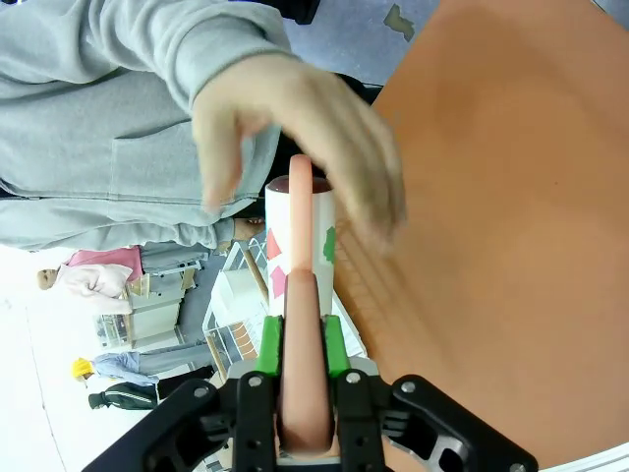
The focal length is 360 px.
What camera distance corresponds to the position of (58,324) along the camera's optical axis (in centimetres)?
405.4

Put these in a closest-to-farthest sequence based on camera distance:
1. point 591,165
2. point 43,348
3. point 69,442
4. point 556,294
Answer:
point 591,165
point 556,294
point 69,442
point 43,348

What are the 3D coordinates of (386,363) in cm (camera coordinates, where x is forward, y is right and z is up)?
(58.8, 12.4, -20.9)

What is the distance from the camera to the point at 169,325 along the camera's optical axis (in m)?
5.38

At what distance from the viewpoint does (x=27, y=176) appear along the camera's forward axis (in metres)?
0.39

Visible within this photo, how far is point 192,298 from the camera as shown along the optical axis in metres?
4.54

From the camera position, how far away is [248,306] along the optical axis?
698 millimetres

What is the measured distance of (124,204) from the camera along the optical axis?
0.49 metres

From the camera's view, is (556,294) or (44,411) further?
(44,411)

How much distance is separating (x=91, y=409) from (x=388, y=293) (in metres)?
4.76

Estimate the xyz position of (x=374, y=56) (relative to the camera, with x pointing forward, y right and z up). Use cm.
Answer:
(133.0, 24.7, 77.0)

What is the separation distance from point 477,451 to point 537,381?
1.274ft

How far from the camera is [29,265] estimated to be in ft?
11.21

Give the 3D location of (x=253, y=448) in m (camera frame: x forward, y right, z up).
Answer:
(0.081, -0.016, -0.053)

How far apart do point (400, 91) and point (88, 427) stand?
4.93 meters

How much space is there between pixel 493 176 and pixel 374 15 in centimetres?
124.8

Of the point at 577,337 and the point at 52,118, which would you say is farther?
the point at 52,118

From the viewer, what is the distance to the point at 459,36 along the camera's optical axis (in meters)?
0.37

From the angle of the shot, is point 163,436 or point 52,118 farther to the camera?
point 52,118

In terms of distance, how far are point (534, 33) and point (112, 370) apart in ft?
13.12

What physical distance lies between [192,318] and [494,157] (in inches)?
194.54

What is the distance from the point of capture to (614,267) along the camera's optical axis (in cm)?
27.5

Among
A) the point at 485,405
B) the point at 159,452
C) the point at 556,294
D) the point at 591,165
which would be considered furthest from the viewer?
the point at 485,405
